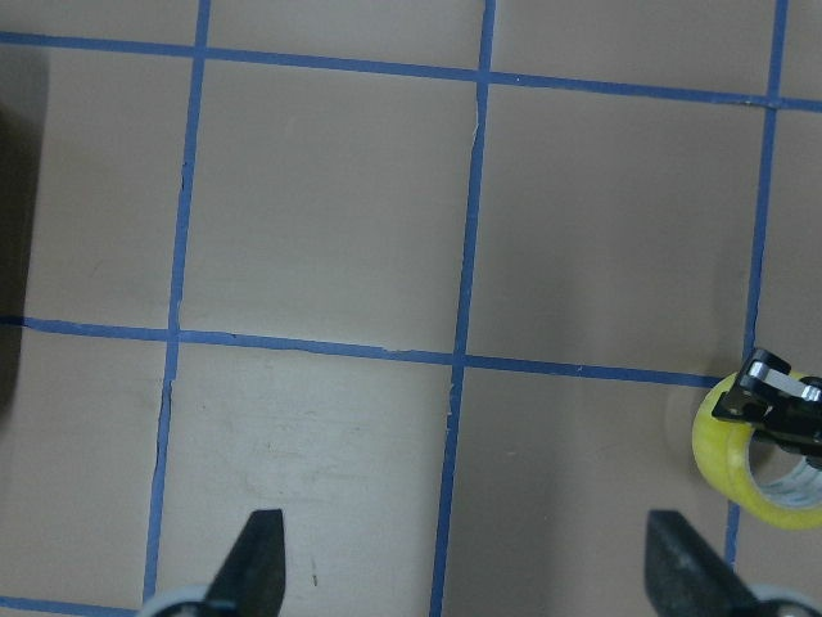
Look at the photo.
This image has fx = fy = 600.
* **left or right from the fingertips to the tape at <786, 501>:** right
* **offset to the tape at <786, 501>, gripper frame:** right 25.1 cm; down 10.8 cm; forward 25.4 cm
